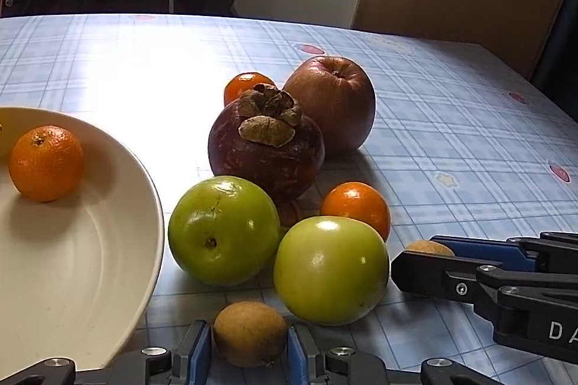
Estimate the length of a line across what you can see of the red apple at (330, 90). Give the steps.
Real span ≈ 6.1 cm
Endpoints: (309, 58), (364, 141)
Span in the image = √((364 − 309)² + (141 − 58)²) = 100 px
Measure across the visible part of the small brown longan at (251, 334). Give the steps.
Real span ≈ 2.3 cm
Endpoints: (251, 301), (251, 367)
Span in the image = 367 − 301 = 66 px
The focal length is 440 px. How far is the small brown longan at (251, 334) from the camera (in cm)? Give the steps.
Depth = focal length × real span ÷ span in the image = 440 × 2.3 ÷ 66 = 15.3 cm
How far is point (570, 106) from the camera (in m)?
0.560
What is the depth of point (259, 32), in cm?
43.5
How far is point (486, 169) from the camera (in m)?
0.310
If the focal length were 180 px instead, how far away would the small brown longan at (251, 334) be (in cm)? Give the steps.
Depth = focal length × real span ÷ span in the image = 180 × 2.3 ÷ 66 = 6.3 cm
